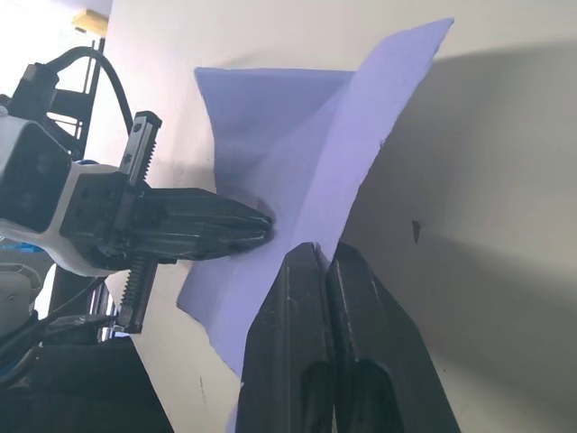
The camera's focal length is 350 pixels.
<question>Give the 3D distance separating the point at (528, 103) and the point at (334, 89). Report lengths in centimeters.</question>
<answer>6.6 cm</answer>
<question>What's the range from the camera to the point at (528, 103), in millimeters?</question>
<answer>88 mm</answer>
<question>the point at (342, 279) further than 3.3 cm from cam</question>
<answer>Yes</answer>
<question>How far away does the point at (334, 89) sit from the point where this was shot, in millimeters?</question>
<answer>134 mm</answer>
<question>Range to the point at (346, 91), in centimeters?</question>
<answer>12.7 cm</answer>
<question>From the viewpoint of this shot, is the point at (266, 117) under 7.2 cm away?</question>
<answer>No</answer>
